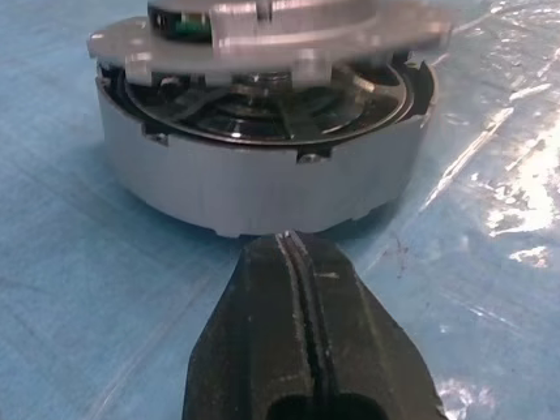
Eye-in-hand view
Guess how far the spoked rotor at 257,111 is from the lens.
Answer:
approximately 12.5 centimeters
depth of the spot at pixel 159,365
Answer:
approximately 10.4 centimeters
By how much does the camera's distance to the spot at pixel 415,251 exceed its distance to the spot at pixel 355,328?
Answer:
approximately 7.1 centimeters
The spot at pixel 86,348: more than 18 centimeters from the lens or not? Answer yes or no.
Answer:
no
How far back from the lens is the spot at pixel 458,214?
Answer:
approximately 15.5 centimeters
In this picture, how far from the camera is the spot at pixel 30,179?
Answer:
approximately 15.0 centimeters
